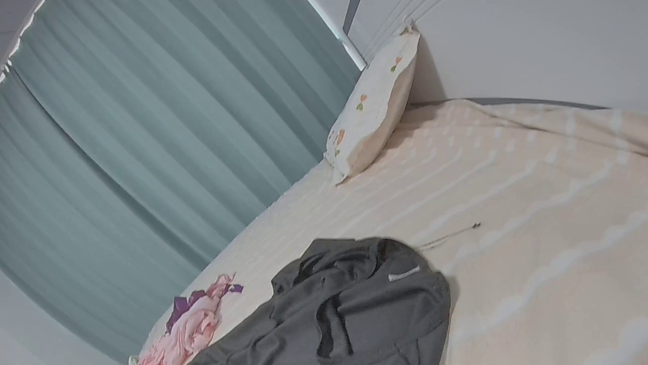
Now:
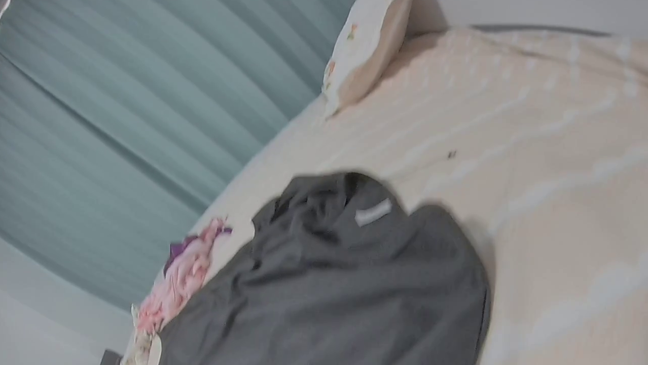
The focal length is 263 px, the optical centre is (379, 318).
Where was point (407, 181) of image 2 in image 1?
[436, 249]
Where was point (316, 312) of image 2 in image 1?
out of view
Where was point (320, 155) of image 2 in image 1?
[335, 220]
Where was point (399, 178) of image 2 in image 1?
[428, 246]
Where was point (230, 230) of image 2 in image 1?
[240, 288]
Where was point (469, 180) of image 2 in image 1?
[498, 249]
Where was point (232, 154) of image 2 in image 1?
[233, 212]
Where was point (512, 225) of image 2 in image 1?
[546, 289]
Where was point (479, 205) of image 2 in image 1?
[512, 272]
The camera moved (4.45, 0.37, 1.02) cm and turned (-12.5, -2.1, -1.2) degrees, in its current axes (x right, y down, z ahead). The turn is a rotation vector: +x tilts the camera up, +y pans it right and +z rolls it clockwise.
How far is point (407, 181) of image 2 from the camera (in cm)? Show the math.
Same point in image 1: (436, 249)
Lens distortion: too large to triangulate
Depth ~ 23.3 cm
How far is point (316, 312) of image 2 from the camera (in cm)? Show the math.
Same point in image 1: out of view, so can't triangulate
Depth ~ 20.7 cm
